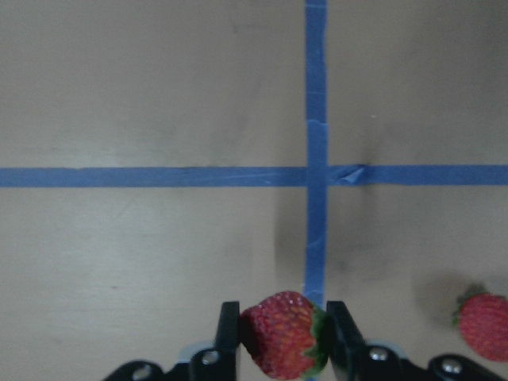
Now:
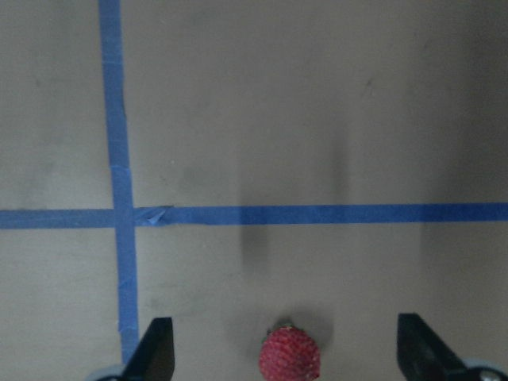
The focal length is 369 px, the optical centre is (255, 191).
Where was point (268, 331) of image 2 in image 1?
[459, 297]
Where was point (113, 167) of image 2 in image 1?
[310, 122]
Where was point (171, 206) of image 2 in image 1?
[367, 165]
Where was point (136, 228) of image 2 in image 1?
[329, 187]
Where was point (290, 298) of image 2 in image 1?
[486, 264]
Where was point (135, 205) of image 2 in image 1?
[329, 163]
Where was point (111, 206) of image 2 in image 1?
[305, 164]
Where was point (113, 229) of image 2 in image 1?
[305, 189]
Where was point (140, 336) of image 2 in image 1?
[325, 300]
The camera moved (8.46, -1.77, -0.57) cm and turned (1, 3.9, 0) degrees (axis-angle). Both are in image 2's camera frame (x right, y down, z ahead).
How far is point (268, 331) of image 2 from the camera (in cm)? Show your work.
Same point in image 1: (459, 297)
Lens distortion: small
Corrected for the turn = (459, 297) rotated by (-1, -3.9, 0) degrees = (428, 300)
Parallax in x = 428 - 268 = 160 px
Pixels from centre = 428 - 255 = 173 px
Depth = (focal length * move right - pixels from centre * move ahead) / parallax = (369 * 8.46 - 173 * (-0.57)) / 160 = (3121.74 - (-98.61)) / 160 = 3220.35 / 160 = 20.1 cm
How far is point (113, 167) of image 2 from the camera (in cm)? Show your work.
Same point in image 1: (310, 122)
Lens distortion: small
Corrected for the turn = (310, 122) rotated by (-1, -3.9, 0) degrees = (284, 129)
Parallax in x = 284 - 113 = 171 px
Pixels from centre = 284 - 255 = 29 px
Depth = (focal length * move right - pixels from centre * move ahead) / parallax = (369 * 8.46 - 29 * (-0.57)) / 171 = (3121.74 - (-16.53)) / 171 = 3138.27 / 171 = 18.4 cm
